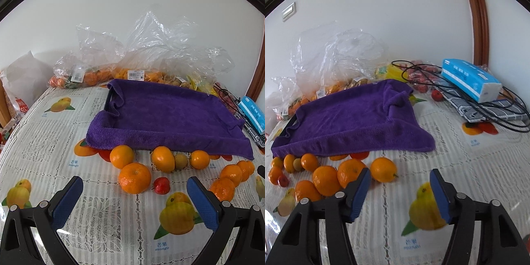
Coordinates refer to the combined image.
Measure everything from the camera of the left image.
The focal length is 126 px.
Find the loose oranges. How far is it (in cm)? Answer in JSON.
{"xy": [135, 177], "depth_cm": 14.5}
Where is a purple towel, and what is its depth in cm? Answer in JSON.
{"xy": [168, 114], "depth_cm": 28.2}
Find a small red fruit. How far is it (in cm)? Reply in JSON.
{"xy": [161, 185], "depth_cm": 15.1}
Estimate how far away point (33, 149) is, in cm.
18.0
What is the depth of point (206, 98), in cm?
34.2
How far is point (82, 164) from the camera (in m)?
0.18
